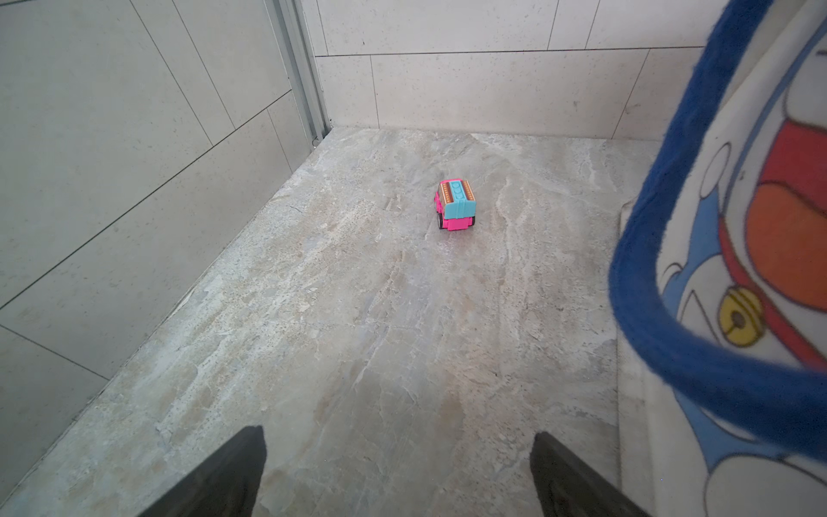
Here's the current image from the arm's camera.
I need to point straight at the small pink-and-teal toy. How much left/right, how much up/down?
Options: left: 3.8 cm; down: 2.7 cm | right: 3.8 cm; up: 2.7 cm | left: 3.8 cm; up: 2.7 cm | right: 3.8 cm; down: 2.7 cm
right: 3.8 cm; up: 2.7 cm
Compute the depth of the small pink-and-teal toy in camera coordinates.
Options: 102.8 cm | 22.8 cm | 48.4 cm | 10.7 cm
22.8 cm
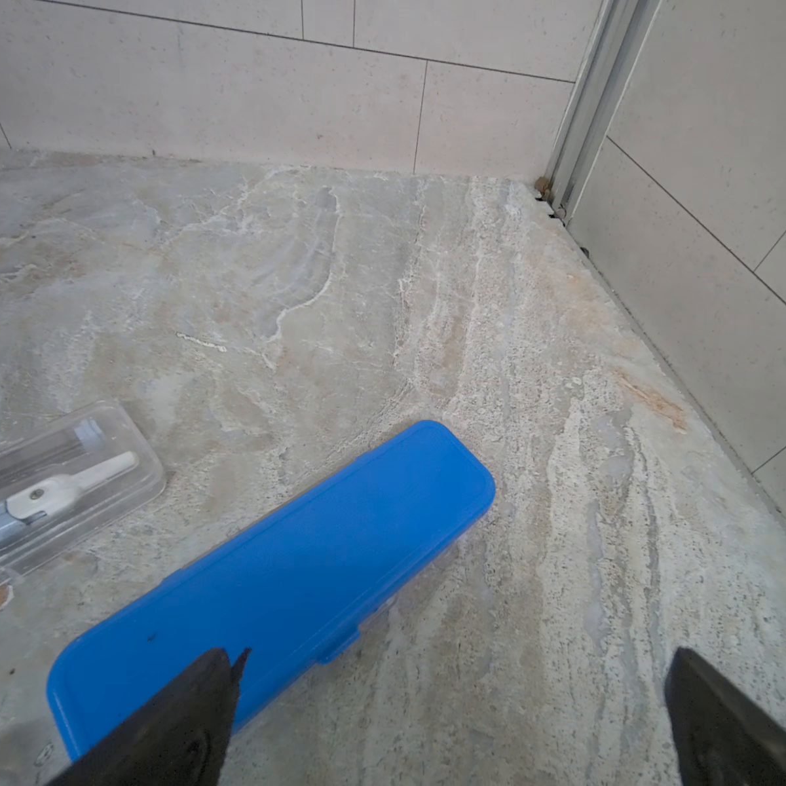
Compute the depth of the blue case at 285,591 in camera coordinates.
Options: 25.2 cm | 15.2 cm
15.2 cm
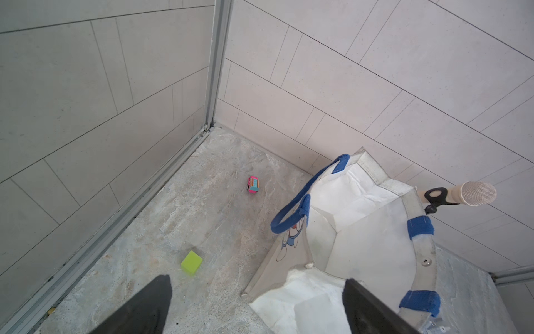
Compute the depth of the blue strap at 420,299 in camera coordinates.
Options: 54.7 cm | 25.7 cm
25.7 cm
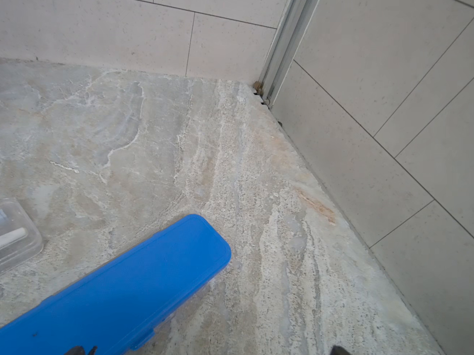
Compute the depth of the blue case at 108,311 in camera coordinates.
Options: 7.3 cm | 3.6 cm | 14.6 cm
14.6 cm
